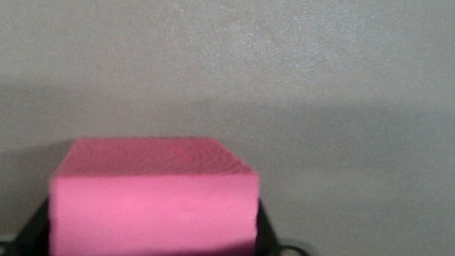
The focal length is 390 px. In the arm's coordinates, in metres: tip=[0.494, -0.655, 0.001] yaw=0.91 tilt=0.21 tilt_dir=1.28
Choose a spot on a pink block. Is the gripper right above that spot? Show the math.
Pink block: at (154, 193)
Where the gripper would land: (154, 224)
Offset right in the image ≈ -0.006 m
Offset up in the image ≈ 0.029 m
Image right, in the arm's axes = (cos(yaw), sin(yaw)) = (cos(0.91), sin(0.91)) = (0.614, 0.790)
Image up, in the arm's axes = (-sin(yaw), cos(yaw)) = (-0.790, 0.614)
Move = offset right × image right + offset up × image up = -0.006 × (0.614, 0.790) + 0.029 × (-0.790, 0.614) = (-0.027, 0.013) m
New position = tip + move = (0.494, -0.655) + (-0.027, 0.013) = (0.467, -0.642) m
Distance to move = √((-0.027)² + 0.013²) = 0.030 m
Lined up (within 0.02 m)? 0.030 ≥ 0.02, so no
